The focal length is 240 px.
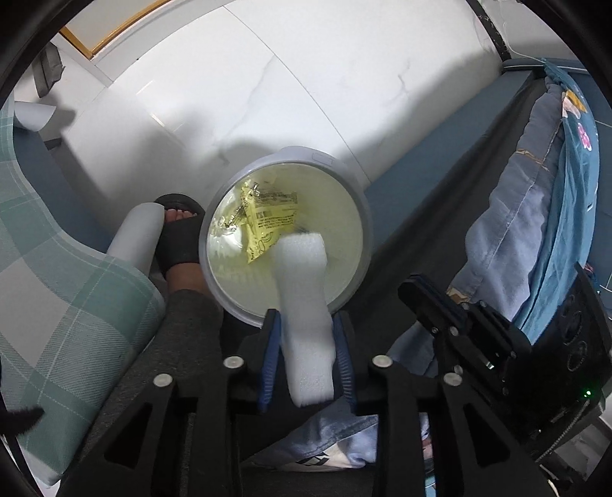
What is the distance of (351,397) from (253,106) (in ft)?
1.58

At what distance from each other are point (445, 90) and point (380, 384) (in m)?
0.86

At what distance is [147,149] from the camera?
334 millimetres

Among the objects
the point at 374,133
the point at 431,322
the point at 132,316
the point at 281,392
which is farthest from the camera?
the point at 374,133

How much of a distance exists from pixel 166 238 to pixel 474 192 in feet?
1.51

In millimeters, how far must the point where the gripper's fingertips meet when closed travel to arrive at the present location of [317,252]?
43

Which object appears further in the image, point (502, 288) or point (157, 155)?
point (157, 155)

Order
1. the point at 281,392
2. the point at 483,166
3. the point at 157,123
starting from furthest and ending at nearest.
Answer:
the point at 157,123 > the point at 483,166 > the point at 281,392

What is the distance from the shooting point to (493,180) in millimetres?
255

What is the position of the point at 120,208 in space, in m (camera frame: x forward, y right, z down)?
(0.348, -0.360, -0.103)

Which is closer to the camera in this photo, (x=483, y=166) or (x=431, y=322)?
(x=431, y=322)

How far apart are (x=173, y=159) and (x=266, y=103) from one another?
0.688 ft

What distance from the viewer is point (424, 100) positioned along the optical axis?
501 mm

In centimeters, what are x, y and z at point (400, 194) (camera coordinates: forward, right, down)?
(38.3, 16.8, -11.9)

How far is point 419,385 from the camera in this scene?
0.06 m

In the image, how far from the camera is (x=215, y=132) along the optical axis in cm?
37.5

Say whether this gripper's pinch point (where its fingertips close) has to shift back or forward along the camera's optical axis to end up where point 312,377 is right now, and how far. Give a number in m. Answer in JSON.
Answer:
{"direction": "back", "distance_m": 0.024}

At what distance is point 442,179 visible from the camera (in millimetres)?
314

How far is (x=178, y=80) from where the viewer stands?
30.1 cm

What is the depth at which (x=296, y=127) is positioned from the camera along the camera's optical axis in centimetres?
42.9

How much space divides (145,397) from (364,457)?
221 mm

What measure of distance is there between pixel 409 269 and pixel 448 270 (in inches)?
2.01

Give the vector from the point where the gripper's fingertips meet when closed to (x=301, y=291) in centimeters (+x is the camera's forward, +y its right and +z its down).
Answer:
(0.3, -0.2, -1.7)

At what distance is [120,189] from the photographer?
1.102 ft

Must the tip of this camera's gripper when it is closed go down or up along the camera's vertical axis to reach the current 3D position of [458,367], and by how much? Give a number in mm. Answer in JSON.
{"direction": "down", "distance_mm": 25}

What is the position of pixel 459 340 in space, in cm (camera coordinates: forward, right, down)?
(11.7, 9.5, 4.9)

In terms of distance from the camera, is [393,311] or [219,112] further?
[219,112]
